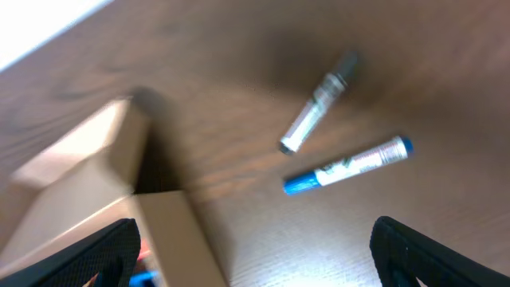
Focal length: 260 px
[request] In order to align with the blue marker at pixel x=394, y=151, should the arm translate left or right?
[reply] Right
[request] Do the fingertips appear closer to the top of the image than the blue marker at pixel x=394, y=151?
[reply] No
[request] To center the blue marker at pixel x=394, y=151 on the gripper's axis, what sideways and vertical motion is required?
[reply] Right: 0.143 m; down: 0.046 m
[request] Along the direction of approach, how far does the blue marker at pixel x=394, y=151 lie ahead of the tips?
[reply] 0.164 m
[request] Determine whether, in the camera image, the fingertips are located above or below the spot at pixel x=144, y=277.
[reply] Above
